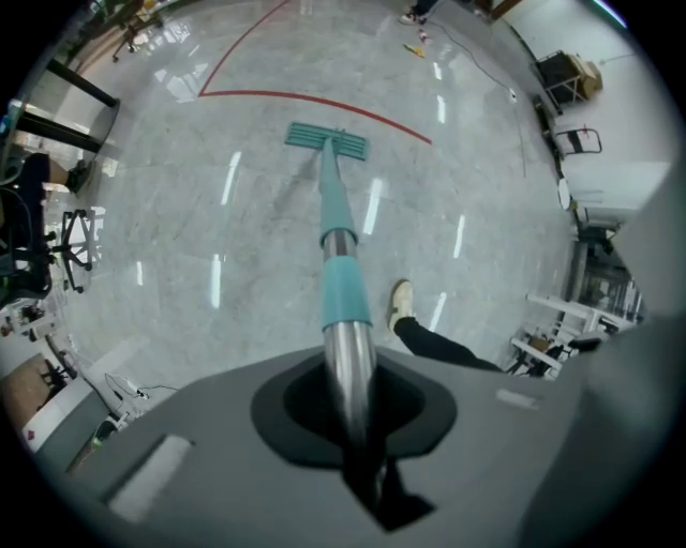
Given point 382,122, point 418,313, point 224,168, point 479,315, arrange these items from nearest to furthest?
point 224,168, point 382,122, point 418,313, point 479,315

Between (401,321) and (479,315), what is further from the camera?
(479,315)

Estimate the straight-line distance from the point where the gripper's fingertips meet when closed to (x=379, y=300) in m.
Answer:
0.629

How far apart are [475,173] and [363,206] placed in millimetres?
751

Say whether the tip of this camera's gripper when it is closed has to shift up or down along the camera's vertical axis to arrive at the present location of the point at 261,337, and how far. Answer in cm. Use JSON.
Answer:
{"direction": "down", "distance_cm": 24.8}

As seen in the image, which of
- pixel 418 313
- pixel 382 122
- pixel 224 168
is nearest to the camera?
pixel 224 168

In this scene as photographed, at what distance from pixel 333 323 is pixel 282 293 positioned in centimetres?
60.0

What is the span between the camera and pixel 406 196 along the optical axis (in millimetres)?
645

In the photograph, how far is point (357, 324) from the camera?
77mm

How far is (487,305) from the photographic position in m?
0.888

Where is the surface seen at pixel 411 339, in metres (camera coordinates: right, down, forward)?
(0.273, 0.281, 0.587)

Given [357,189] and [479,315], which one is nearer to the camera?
[357,189]

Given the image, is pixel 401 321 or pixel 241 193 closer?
pixel 241 193

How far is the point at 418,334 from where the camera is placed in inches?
22.83

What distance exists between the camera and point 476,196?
71.9 centimetres

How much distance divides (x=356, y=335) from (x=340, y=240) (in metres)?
0.064

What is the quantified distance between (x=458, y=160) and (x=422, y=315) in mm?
868

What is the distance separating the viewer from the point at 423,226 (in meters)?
0.687

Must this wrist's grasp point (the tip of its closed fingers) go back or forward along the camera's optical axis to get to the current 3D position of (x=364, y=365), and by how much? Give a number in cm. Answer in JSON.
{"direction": "back", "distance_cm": 4.2}

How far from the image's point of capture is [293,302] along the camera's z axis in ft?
2.097

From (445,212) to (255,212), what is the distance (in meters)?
0.852

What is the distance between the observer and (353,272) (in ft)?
0.320

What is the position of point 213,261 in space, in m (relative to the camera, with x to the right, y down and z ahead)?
(-0.515, -0.033, 0.544)

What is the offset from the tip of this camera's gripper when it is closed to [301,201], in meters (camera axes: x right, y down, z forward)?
(-0.163, -0.312, 0.462)

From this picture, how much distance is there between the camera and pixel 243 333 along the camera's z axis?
0.620 m

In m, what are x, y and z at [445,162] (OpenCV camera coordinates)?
(0.523, -0.551, 0.649)

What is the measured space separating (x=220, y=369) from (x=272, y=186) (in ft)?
2.972
